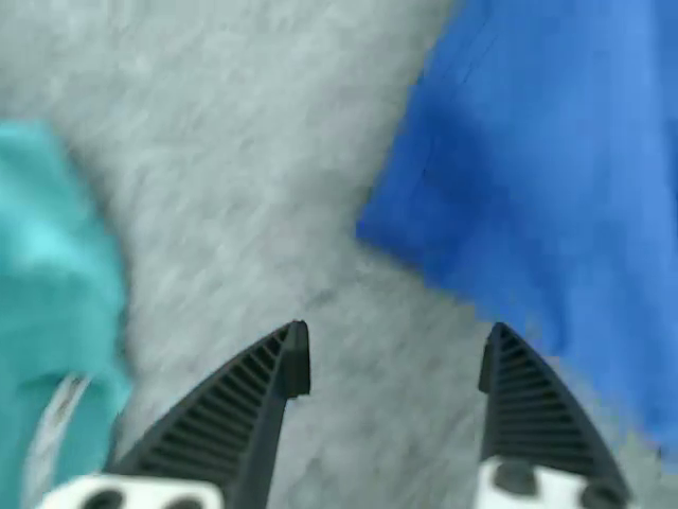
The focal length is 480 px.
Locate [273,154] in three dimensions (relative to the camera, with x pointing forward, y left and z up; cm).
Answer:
(21.0, 2.8, 4.5)

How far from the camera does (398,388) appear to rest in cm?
21.0

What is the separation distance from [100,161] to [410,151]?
132mm

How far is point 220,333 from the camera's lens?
0.205 metres

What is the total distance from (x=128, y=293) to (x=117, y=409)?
47mm

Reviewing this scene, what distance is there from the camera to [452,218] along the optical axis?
205 millimetres

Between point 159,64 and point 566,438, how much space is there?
20.4cm

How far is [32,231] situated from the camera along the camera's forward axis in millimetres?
169

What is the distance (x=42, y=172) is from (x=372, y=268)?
138 mm

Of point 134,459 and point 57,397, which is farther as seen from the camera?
point 57,397

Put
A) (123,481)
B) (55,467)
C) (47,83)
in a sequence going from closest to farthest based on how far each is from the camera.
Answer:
1. (123,481)
2. (55,467)
3. (47,83)

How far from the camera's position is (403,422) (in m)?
0.210

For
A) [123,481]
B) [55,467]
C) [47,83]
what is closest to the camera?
[123,481]

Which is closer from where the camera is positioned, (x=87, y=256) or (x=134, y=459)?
(x=134, y=459)

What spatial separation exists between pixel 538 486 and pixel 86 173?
20.1 cm

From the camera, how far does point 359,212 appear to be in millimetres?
212

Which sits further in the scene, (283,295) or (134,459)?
(283,295)

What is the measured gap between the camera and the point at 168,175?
0.675 ft

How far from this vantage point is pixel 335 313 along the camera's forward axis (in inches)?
8.25

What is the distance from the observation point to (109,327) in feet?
0.626

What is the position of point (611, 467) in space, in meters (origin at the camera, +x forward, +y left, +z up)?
(0.079, -0.045, -0.035)

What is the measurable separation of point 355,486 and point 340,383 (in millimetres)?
44

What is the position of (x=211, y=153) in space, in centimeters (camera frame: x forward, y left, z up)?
(20.8, 5.5, 4.4)
